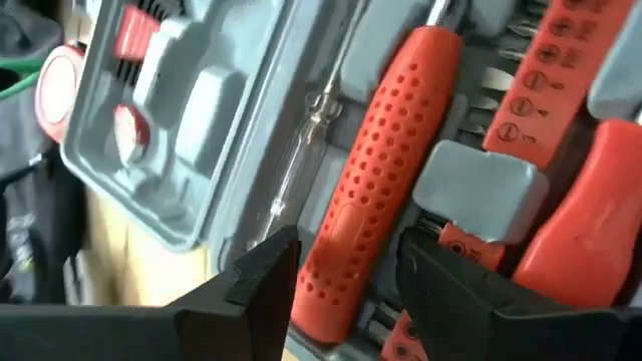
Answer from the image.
Estimate the camera's range to the red dimpled handle at pixel (386, 171). Round it. Spell it out.
nine centimetres

What's the depth to the surface at (371, 316)? Round it. Spell it out.
ten centimetres

Work out how far the surface at (429, 329) is from the camera's viewpoint. Round it. Spell it out.
nine centimetres

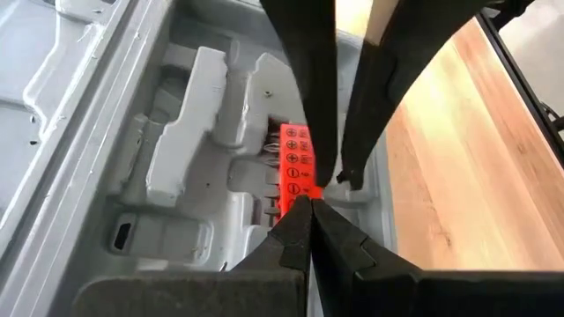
Estimate the camera's range to the red bit holder at pixel (296, 158). Round it. Spell it out.
eleven centimetres

What's the depth to the surface at (255, 291)? Round it. Spell it out.
four centimetres

Work out how far the surface at (383, 39) is from the camera's viewpoint. Round it. Spell it out.
seven centimetres

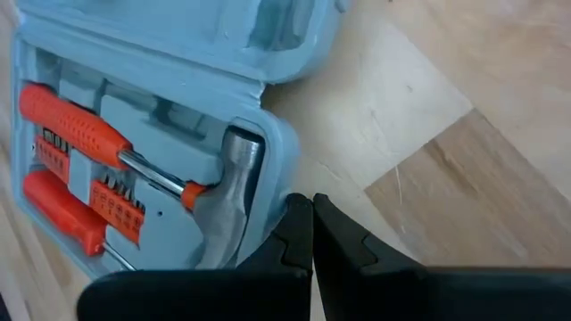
Estimate the camera's range to the surface at (105, 192). Round it. Spell it out.
fourteen centimetres

What's the depth to the surface at (424, 61)? Round it. Spell it out.
nine centimetres

Work out how far the hammer at pixel (234, 174) is from the camera's viewpoint. Round it. Spell it out.
ten centimetres

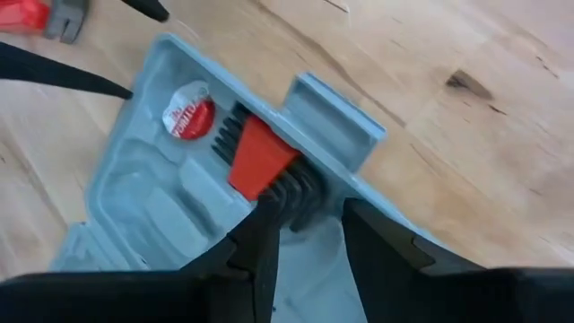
Estimate the camera's range to the hex keys at pixel (295, 192). Round it. Spell it out.
thirteen centimetres

What's the depth to the surface at (218, 43)? Round it. Spell it out.
sixteen centimetres

Work out how far the surface at (331, 257) is from the camera's viewpoint. Round it. Spell it out.
thirteen centimetres

